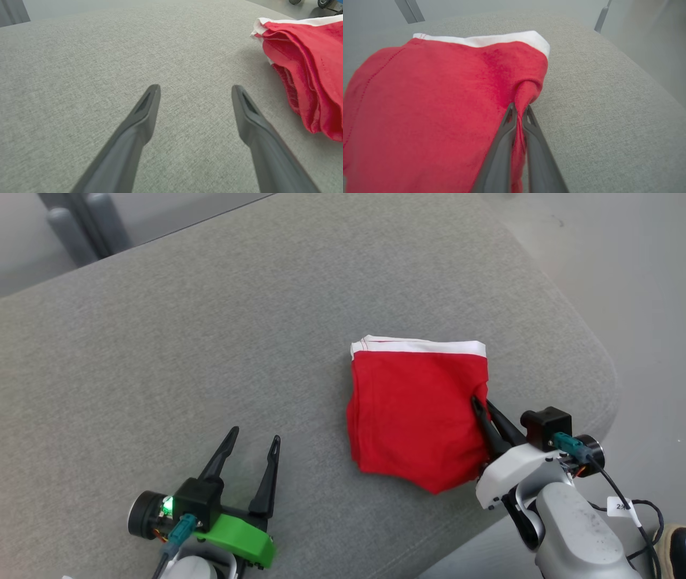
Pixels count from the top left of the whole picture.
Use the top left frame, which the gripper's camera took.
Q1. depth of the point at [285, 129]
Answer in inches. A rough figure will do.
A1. 6

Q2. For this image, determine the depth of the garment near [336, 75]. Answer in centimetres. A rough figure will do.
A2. 14

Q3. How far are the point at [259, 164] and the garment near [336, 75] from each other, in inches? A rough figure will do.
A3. 6

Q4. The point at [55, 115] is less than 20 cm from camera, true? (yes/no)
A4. yes

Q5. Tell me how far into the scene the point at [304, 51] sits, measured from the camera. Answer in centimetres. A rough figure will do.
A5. 15

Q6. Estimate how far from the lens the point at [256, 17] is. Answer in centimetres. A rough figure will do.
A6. 34

